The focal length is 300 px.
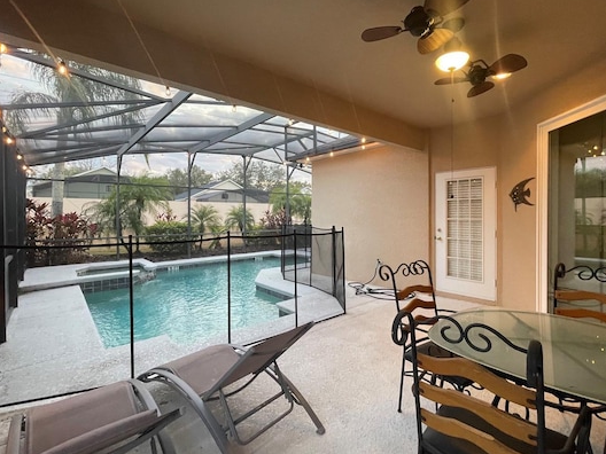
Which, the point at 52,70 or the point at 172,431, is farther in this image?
the point at 52,70

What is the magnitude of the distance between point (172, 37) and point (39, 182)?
8152mm

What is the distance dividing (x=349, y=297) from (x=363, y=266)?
124 centimetres

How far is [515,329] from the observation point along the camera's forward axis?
6.35ft

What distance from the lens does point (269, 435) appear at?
1898 mm

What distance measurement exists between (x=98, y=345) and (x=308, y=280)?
11.4 ft

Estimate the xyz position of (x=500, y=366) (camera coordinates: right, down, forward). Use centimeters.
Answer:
(98, 69, 146)

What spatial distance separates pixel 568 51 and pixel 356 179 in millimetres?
3898

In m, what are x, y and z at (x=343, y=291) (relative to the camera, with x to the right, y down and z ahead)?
(0.60, 0.93, 4.31)

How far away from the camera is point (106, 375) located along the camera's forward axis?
2605 millimetres

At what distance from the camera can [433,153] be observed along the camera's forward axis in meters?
4.91

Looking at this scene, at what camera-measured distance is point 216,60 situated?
2.61 meters

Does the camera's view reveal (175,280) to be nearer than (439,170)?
No

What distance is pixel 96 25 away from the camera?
2061 mm

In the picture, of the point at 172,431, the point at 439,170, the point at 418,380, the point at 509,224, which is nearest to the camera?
the point at 418,380

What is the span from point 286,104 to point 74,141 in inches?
230

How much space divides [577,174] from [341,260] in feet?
9.87

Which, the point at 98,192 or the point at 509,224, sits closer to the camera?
the point at 509,224

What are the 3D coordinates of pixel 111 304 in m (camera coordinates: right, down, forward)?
(-3.78, 1.52, 6.03)

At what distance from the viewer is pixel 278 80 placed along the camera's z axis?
2995mm

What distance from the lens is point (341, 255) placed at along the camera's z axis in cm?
473

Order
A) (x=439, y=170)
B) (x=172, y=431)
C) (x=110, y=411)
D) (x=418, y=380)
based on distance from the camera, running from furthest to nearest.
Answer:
(x=439, y=170)
(x=172, y=431)
(x=110, y=411)
(x=418, y=380)

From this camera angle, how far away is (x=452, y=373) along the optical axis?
44.9 inches
